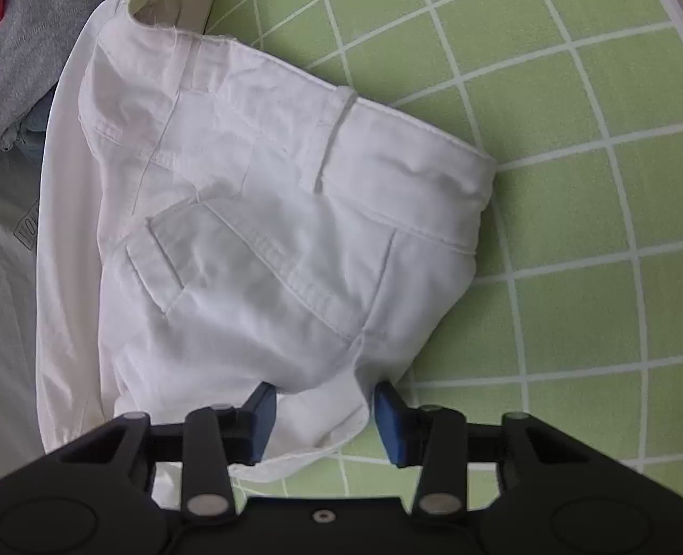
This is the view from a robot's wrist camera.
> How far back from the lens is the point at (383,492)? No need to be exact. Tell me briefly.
I'd say 17 cm.
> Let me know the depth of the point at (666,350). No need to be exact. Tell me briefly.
Its depth is about 10 cm.
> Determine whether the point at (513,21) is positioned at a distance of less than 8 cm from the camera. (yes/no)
no
